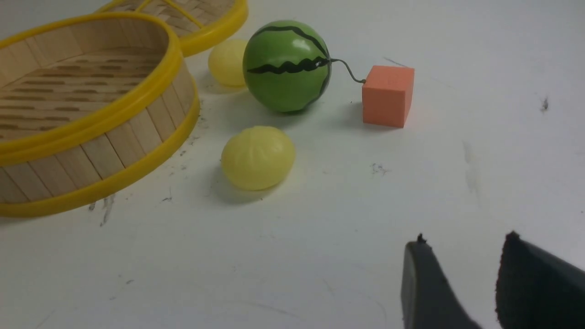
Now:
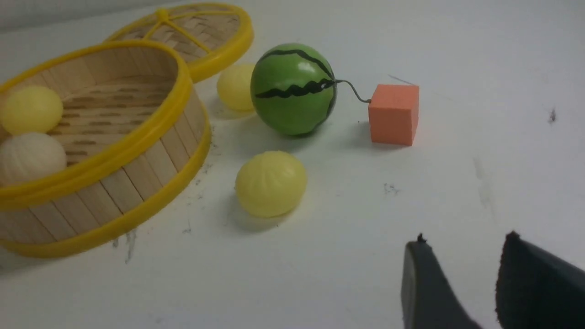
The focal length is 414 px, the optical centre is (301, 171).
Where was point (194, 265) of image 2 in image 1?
[174, 237]
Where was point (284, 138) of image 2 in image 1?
[274, 115]
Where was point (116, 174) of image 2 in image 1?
[98, 140]
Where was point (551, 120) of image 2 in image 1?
[543, 109]
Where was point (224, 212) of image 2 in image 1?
[209, 186]
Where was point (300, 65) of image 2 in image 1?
[294, 42]
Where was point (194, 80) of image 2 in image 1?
[184, 54]
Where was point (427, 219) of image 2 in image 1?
[414, 202]
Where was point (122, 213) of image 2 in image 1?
[102, 178]
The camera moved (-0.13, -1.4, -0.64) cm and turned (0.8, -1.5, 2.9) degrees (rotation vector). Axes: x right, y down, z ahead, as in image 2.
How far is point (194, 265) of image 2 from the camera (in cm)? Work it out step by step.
Same point in image 1: (174, 237)
Lens distortion: small
With the camera's turn undone = (174, 237) rotated by (-0.8, 1.5, -2.9) degrees = (189, 248)
Shift in y = 248 − 265 = -17 px
Pixels from centre = 248 − 171 = 77 px
Depth = (focal length × move down − pixels from centre × move ahead) / shift = (414 × (-1.4) − 77 × (-0.64)) / (-17) = (-579.6 − (-49.28)) / (-17) = -530.32 / (-17) = 31.2 cm
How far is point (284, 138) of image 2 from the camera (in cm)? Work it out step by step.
Same point in image 1: (274, 115)
Lens distortion: small
With the camera's turn undone = (274, 115) rotated by (-0.8, 1.5, -2.9) degrees = (282, 122)
Shift in y = 122 − 138 = -16 px
Pixels from centre = 122 − 171 = -49 px
Depth = (focal length × move down − pixels from centre × move ahead) / shift = (414 × (-1.4) − (-49) × (-0.64)) / (-16) = (-579.6 − 31.36) / (-16) = -610.96 / (-16) = 38.2 cm
